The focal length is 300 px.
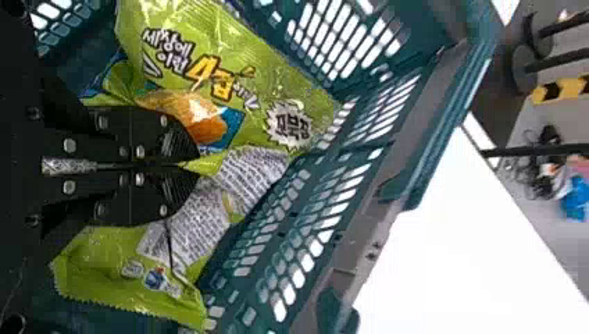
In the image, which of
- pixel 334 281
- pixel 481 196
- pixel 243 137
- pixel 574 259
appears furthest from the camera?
pixel 574 259

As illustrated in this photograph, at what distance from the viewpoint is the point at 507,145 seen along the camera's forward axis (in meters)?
1.916

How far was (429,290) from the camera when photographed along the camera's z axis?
0.384m

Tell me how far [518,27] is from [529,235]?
7.050 feet

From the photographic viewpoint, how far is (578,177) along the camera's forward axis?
2272 mm

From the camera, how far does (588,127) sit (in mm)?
1981

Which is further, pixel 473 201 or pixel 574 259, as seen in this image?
pixel 574 259

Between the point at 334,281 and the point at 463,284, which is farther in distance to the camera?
the point at 463,284

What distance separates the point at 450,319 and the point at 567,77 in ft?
7.501

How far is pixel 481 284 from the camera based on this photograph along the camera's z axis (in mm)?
441

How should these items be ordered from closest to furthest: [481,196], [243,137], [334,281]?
[334,281] → [243,137] → [481,196]

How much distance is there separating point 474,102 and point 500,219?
1533 mm

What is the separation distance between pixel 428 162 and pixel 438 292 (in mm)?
319

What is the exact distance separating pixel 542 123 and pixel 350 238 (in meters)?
2.640

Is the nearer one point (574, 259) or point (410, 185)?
point (410, 185)

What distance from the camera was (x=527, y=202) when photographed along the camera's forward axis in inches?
79.44

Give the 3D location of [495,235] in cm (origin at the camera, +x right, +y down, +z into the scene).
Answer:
(30.9, 10.8, 46.0)

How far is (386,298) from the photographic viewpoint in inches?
13.72

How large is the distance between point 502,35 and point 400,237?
2168mm

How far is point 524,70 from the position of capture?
1.938m

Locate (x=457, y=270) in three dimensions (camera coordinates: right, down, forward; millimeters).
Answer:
(225, 145, 413)

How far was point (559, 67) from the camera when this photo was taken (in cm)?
196.8

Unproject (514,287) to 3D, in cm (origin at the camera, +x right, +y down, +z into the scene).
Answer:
(35.9, 19.8, 48.6)
